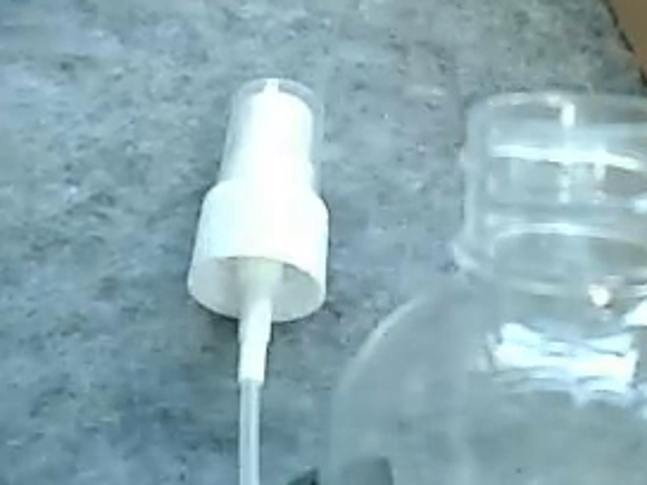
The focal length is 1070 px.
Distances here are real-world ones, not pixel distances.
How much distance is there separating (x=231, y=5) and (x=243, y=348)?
86 millimetres

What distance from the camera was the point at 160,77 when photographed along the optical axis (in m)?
0.22

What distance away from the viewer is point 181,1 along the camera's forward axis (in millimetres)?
234

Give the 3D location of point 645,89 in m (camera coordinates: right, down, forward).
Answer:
(0.069, -0.034, 0.226)

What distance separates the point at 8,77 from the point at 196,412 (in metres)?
0.08

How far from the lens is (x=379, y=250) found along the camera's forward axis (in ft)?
0.66

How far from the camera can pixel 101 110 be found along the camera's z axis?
0.714 feet

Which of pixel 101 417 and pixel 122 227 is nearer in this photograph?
pixel 101 417

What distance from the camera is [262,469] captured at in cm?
17.9

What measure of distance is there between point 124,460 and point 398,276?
2.25 inches

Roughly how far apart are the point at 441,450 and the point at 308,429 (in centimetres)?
8.8

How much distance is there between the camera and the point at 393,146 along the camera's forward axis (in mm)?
216

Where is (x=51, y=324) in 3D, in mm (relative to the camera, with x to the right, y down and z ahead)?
(-45, 14, 192)

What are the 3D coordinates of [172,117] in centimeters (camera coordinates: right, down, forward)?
(-2.9, -2.4, 21.7)

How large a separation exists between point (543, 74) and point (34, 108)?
0.335 ft

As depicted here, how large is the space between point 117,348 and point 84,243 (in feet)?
0.07

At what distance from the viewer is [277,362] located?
0.622 feet

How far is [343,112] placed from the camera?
22.0 cm

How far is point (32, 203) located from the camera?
0.21 m
